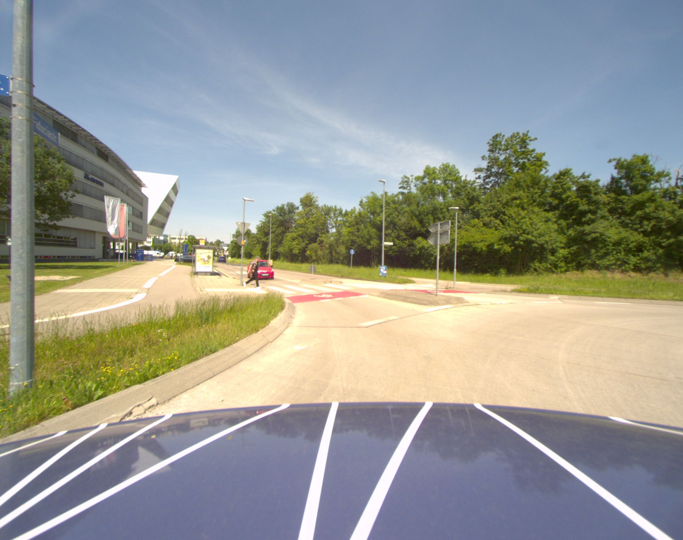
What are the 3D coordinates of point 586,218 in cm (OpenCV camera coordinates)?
(2011, -426, 2320)

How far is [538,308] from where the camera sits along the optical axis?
1059 cm

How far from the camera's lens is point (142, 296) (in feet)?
35.5

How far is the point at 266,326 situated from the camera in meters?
6.23

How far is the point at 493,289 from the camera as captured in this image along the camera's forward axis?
1824cm

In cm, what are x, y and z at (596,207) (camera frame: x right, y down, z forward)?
(2035, -497, 2258)

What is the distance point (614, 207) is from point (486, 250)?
34.2ft

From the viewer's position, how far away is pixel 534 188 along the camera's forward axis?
90.3 feet

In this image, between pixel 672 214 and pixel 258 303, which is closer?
pixel 258 303

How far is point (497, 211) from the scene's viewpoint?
92.0ft

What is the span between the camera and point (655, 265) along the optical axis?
2127cm

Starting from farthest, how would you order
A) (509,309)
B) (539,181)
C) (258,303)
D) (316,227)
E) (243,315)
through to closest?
1. (316,227)
2. (539,181)
3. (509,309)
4. (258,303)
5. (243,315)

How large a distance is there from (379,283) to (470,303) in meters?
10.7

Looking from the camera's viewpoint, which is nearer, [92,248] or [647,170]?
[647,170]

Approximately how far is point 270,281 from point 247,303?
13176 millimetres

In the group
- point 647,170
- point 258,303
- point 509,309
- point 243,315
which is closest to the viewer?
point 243,315

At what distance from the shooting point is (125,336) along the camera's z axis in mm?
5246

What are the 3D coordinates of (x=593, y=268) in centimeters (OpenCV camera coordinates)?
(2035, -11, 2295)

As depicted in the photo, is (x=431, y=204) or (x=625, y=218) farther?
(x=431, y=204)

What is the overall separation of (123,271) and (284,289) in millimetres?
16079

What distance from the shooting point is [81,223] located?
37.4 m

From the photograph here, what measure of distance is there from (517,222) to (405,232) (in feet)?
40.3

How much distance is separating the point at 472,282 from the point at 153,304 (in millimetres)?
21075
